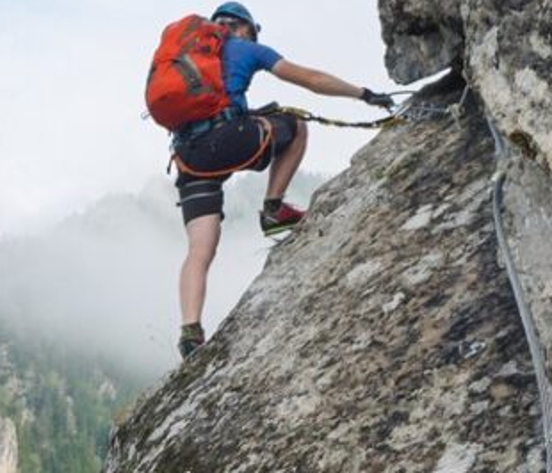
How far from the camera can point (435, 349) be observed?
5381mm

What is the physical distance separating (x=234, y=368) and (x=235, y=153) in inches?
133

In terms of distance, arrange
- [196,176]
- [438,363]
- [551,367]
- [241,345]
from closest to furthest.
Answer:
[551,367] → [438,363] → [241,345] → [196,176]

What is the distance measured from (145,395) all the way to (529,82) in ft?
16.3

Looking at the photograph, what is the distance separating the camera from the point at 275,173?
34.7ft

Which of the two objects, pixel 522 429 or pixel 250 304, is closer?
pixel 522 429

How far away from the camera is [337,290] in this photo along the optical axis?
22.2ft

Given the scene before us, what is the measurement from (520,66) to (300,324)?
2717 mm

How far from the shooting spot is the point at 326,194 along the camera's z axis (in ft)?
29.6

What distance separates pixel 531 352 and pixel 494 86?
1.42m

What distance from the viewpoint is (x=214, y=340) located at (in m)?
7.69

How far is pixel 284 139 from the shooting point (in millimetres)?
10265

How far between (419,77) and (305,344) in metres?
4.92

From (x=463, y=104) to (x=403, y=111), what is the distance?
1.16 meters

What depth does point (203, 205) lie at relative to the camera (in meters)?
9.66

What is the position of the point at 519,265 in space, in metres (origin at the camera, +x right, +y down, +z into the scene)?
(1.34, 0.17, 5.06)

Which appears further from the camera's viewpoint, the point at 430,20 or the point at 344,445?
the point at 430,20

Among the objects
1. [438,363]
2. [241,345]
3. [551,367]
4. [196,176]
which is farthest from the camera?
[196,176]

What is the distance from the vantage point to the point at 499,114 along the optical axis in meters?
4.83

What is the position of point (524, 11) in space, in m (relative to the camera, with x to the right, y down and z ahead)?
(1.24, -1.12, 4.66)

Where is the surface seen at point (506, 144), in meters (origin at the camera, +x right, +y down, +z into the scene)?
(1.35, -0.53, 5.44)

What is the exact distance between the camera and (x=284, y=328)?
6.82 meters

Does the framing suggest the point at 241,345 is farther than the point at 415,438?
Yes
